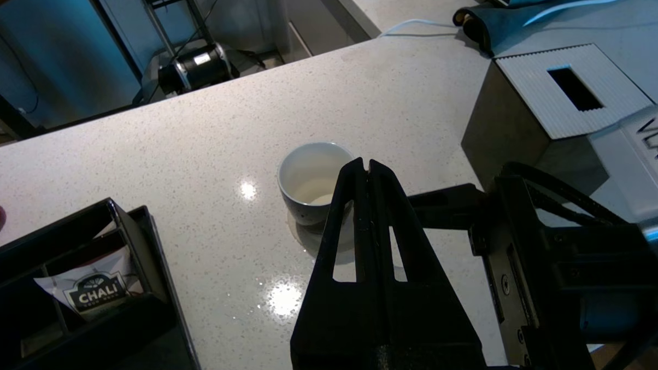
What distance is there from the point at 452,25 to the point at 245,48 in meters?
1.405

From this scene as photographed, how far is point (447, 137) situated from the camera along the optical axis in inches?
21.40

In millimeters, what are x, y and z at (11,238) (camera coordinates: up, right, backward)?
(-71, -423, -475)

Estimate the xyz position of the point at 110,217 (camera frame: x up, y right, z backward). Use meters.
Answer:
(-0.037, -0.248, -0.404)

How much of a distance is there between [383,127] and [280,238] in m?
0.241

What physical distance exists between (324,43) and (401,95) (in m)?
0.640

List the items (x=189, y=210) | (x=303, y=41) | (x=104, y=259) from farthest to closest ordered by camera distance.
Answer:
(x=303, y=41) > (x=189, y=210) > (x=104, y=259)

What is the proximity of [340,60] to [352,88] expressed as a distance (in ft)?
0.265

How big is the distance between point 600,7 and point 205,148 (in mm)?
817

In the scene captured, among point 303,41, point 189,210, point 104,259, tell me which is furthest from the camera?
point 303,41

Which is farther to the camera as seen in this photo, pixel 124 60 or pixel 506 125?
pixel 124 60

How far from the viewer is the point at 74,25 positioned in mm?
1429

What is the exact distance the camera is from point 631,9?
698 mm

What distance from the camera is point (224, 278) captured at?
434 millimetres

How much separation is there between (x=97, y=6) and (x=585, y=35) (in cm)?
167.4

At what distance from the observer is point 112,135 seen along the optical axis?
1.889ft

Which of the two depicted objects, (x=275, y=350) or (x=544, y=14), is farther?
(x=544, y=14)

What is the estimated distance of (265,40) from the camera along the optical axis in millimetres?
1896

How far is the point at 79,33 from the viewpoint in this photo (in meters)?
1.468

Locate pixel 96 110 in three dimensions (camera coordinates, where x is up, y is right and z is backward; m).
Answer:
(0.370, -1.156, -1.779)

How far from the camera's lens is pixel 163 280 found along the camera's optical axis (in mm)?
423

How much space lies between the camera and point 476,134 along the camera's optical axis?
48.8cm

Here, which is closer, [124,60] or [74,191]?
[74,191]
